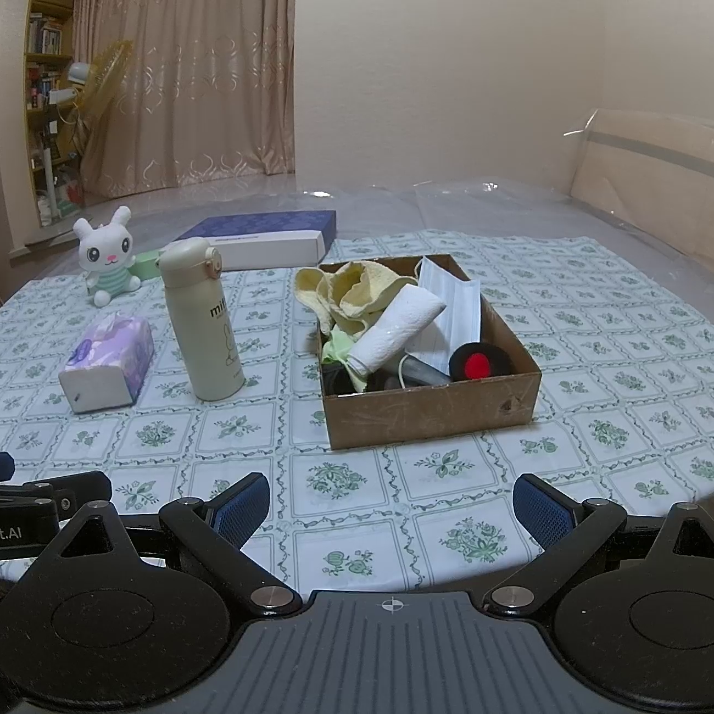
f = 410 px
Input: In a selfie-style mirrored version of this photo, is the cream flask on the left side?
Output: No
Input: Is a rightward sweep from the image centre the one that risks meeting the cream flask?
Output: No
